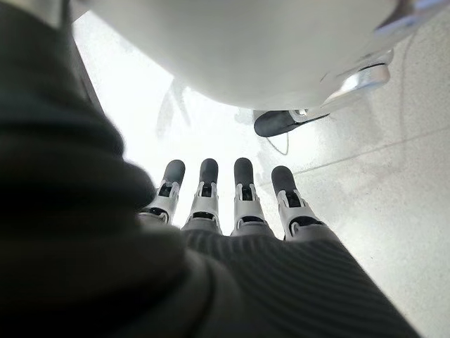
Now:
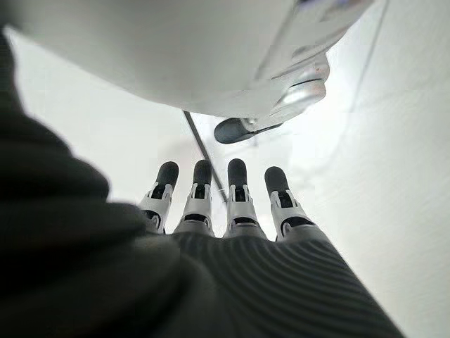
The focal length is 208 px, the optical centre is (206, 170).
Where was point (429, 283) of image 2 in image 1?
out of view
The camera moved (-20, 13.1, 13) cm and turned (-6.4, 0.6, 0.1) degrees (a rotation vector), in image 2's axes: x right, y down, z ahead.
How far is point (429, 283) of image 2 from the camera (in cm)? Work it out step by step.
Match in image 1: out of view, so can't triangulate
Estimated depth ~ 53.4 cm
